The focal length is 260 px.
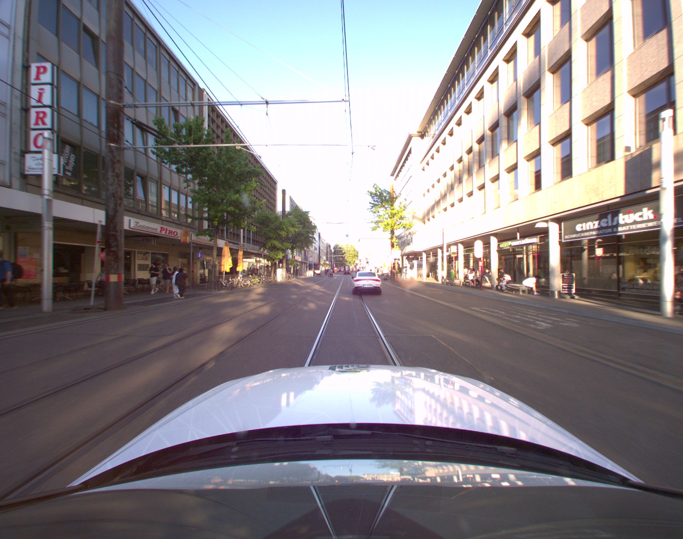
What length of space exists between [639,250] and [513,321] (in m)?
9.49

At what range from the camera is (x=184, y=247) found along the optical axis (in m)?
20.5

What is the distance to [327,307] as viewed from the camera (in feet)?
34.3

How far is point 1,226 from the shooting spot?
984cm

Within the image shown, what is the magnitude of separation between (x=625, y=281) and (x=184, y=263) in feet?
93.1

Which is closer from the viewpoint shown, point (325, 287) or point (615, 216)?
point (615, 216)

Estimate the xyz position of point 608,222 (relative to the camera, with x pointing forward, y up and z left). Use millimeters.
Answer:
(9793, 1735, -10058)

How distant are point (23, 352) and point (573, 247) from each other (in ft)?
72.0

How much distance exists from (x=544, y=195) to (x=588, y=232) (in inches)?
109

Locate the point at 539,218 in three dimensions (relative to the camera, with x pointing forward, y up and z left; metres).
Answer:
(12.87, 2.44, -9.73)

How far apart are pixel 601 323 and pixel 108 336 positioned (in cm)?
1264

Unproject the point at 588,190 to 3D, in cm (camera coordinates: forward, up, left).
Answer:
(1019, 303, -967)

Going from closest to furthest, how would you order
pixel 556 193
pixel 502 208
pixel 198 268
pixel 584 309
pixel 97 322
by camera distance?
pixel 97 322 → pixel 584 309 → pixel 556 193 → pixel 502 208 → pixel 198 268

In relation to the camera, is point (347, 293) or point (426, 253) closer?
point (347, 293)

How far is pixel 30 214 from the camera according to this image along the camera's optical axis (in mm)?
9285

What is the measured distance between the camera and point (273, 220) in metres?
29.6

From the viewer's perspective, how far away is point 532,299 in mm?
11523

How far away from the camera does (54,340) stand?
17.9ft

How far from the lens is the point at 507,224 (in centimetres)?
1540

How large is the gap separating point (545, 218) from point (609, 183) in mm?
3198

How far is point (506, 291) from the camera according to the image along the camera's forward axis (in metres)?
15.9

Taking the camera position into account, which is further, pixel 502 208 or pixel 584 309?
pixel 502 208

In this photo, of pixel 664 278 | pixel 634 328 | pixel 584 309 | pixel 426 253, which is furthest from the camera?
pixel 426 253
